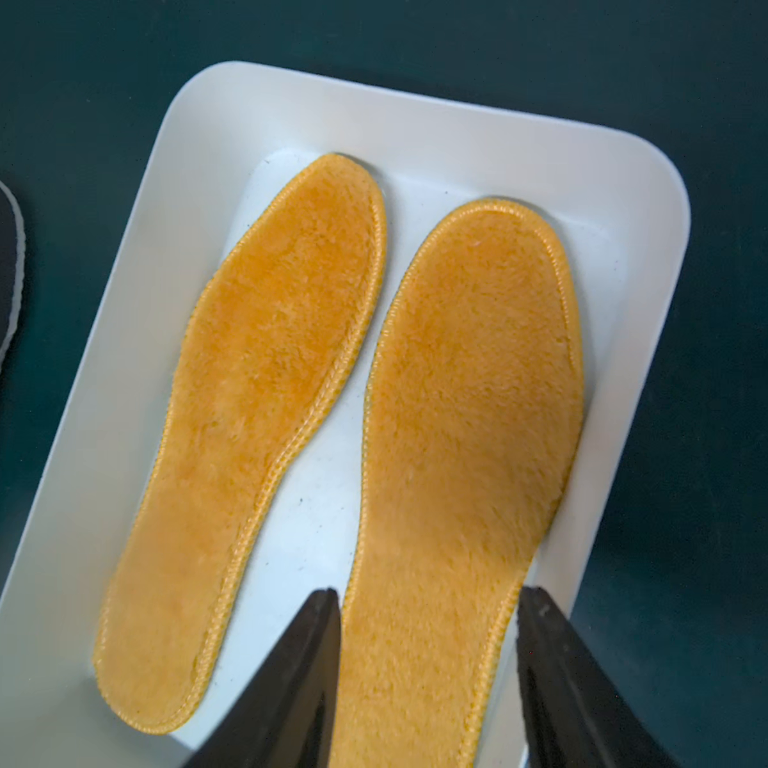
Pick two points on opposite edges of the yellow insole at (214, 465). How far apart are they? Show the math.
True size ≈ 24.6 cm
Endpoints: (107, 701), (353, 162)
Size in pixels = sqrt((353 - 107)^2 + (701 - 162)^2) = 592 px
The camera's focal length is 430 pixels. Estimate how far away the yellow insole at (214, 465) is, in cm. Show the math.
Depth = focal length * true size / size in pixels = 430 * 24.6 / 592 = 17.9 cm
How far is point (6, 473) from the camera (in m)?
0.223
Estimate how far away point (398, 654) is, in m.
0.157
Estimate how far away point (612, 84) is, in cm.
17.2
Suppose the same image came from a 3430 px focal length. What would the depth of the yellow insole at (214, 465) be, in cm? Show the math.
Depth = focal length * true size / size in pixels = 3430 * 24.6 / 592 = 142.5 cm
